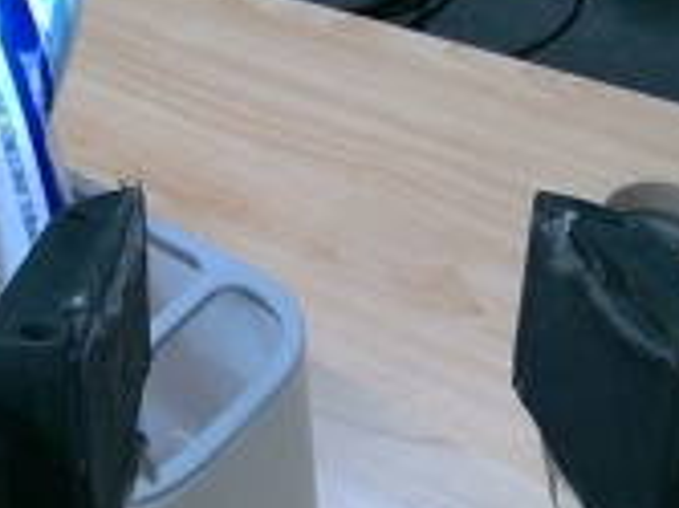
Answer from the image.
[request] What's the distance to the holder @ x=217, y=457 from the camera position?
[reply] ~20.1 cm
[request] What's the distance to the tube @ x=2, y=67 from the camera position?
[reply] ~22.0 cm
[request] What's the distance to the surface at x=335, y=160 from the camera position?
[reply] ~44.3 cm
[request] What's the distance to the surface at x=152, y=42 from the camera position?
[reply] ~52.8 cm
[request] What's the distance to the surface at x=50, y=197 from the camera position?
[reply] ~22.7 cm
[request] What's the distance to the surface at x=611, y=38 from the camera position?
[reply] ~163.9 cm
